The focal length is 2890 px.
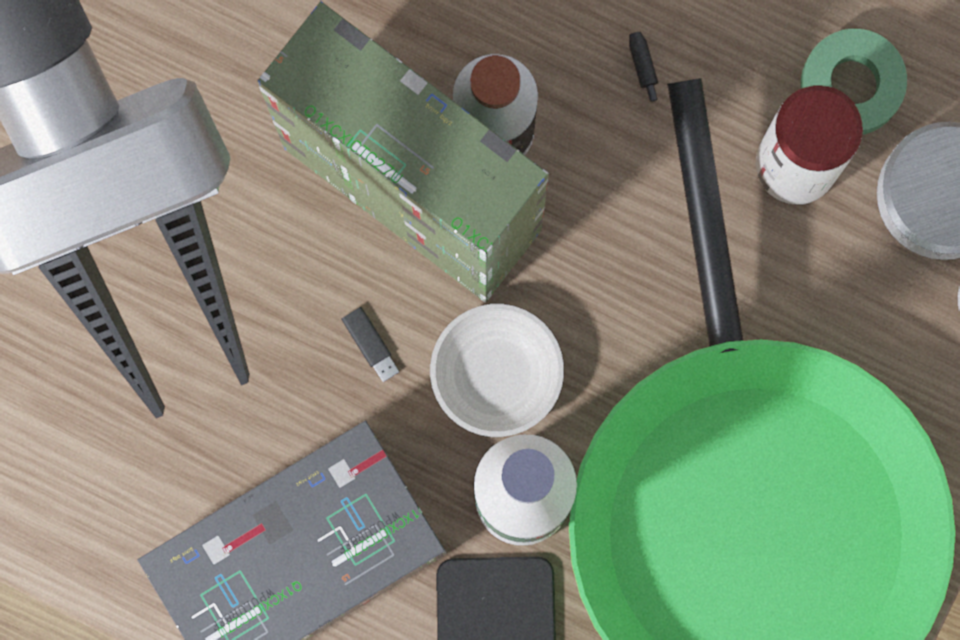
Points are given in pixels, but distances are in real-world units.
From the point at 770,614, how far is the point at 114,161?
577 mm

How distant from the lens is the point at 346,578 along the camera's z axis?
1777mm

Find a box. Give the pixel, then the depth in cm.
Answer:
(296, 548), 178.0 cm

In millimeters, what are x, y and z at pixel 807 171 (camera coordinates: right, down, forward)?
(197, -90, 1741)

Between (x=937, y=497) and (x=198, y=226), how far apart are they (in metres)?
0.547

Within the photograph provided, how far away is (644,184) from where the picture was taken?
186.8 cm

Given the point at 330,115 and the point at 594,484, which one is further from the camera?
the point at 594,484

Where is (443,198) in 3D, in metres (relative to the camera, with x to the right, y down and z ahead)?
(-0.021, -0.069, 1.641)

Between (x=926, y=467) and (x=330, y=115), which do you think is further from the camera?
(x=926, y=467)

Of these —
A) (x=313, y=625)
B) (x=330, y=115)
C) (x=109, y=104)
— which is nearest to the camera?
(x=109, y=104)

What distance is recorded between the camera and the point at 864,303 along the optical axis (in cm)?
185.8

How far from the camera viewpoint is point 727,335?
5.940 ft

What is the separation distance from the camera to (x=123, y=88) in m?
1.876

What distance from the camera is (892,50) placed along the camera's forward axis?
73.16 inches

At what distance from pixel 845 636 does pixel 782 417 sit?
0.144m

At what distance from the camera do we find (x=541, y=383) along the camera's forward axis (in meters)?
1.844

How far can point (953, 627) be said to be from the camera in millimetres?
2526

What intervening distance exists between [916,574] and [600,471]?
0.209 m
